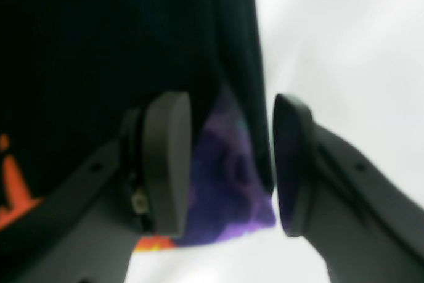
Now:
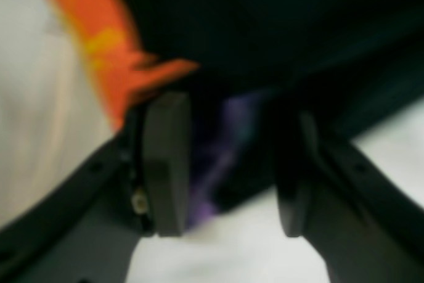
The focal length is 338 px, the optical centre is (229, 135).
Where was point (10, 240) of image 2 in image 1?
on the gripper
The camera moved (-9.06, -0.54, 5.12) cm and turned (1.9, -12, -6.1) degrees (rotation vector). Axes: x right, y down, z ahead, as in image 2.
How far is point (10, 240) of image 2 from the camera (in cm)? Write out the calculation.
Same point in image 1: it moves with the camera, so can't triangulate
Depth ≈ 5.9 cm
